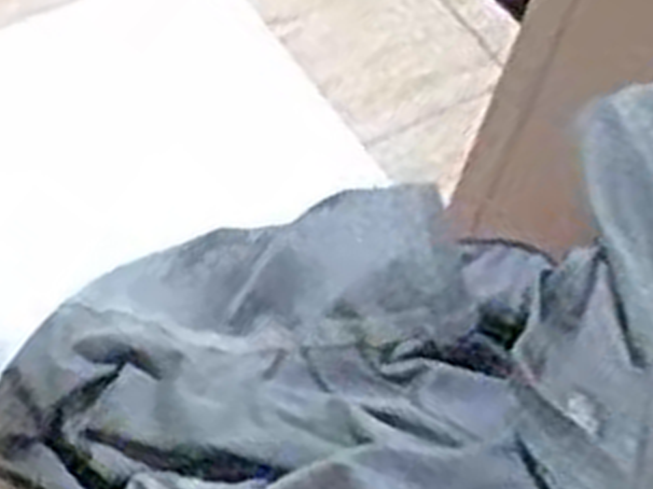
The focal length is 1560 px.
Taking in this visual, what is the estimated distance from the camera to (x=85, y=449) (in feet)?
1.324

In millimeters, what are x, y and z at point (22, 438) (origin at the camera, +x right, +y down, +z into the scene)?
(-80, 51, 407)

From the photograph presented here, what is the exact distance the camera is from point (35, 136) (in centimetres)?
54.3

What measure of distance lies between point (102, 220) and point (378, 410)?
180 millimetres

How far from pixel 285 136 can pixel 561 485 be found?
0.192 meters

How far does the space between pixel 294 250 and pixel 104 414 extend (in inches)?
2.64

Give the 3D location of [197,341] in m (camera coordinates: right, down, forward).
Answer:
(-0.034, 0.025, 0.409)

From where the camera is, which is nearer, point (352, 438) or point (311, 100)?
point (352, 438)

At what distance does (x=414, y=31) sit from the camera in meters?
1.736

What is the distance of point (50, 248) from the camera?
55.1cm

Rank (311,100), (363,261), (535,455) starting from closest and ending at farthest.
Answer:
(535,455)
(363,261)
(311,100)

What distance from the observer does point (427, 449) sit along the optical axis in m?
0.389

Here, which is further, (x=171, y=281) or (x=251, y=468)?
(x=171, y=281)

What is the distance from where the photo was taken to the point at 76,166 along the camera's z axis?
54.3cm

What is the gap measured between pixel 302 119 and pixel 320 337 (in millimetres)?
124

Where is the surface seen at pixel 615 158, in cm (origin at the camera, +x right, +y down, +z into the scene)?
(7.2, -2.2, 40.8)

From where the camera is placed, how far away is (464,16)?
1.683 m

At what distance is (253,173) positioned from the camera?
53.0 cm

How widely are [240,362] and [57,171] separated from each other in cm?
16.8

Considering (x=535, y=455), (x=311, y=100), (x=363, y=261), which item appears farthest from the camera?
(x=311, y=100)

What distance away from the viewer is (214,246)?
0.428m

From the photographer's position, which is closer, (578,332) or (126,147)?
(578,332)
